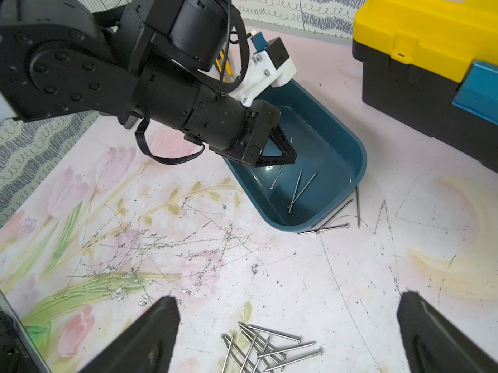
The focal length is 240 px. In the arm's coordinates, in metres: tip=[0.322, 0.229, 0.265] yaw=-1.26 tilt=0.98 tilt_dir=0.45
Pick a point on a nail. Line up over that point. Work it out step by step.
Nail: at (318, 352)
Spot straight below the gripper: (325, 311)
Error right in the image: about -0.011 m
Error up in the image: about -0.042 m
Image right, in the arm's axes = (cos(yaw), sin(yaw)) = (cos(-1.26), sin(-1.26)) = (0.306, -0.952)
Image up, in the arm's axes = (-sin(yaw), cos(yaw)) = (0.952, 0.306)
Move = error right * image right + error up * image up = -0.011 * (0.306, -0.952) + (-0.042) * (0.952, 0.306) = (-0.043, -0.002) m
Target = tip + move = (0.322, 0.229) + (-0.043, -0.002) = (0.279, 0.227) m
Length of the move = sqrt((-0.043)^2 + (-0.002)^2) = 0.043 m
Lined up already (within 0.02 m)? 0.043 >= 0.02, so no
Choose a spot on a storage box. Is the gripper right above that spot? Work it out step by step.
Storage box: at (493, 48)
Spot straight below the gripper: (325, 311)
Error right in the image: about 0.180 m
Error up in the image: about 0.200 m
Image right, in the arm's axes = (cos(yaw), sin(yaw)) = (cos(-1.26), sin(-1.26)) = (0.306, -0.952)
Image up, in the arm's axes = (-sin(yaw), cos(yaw)) = (0.952, 0.306)
Move = error right * image right + error up * image up = 0.180 * (0.306, -0.952) + 0.200 * (0.952, 0.306) = (0.245, -0.110) m
Target = tip + move = (0.322, 0.229) + (0.245, -0.110) = (0.567, 0.119) m
Length of the move = sqrt(0.245^2 + (-0.110)^2) = 0.269 m
Lined up (within 0.02 m)? 0.269 >= 0.02, so no
